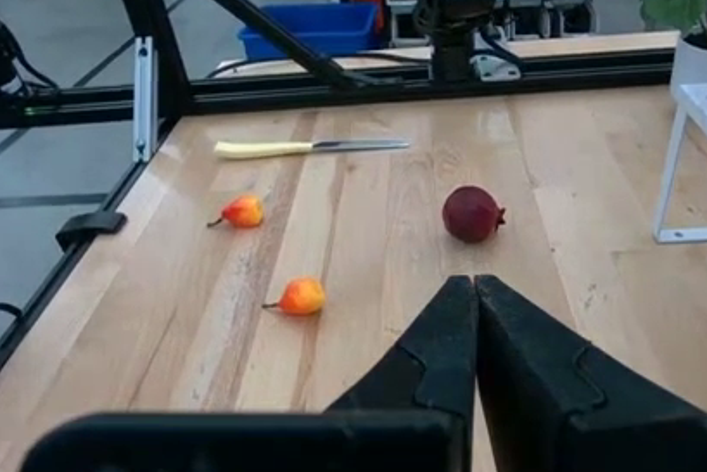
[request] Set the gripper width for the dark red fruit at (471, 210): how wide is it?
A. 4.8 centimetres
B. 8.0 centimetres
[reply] A
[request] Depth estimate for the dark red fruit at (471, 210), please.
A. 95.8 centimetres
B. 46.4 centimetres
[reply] B
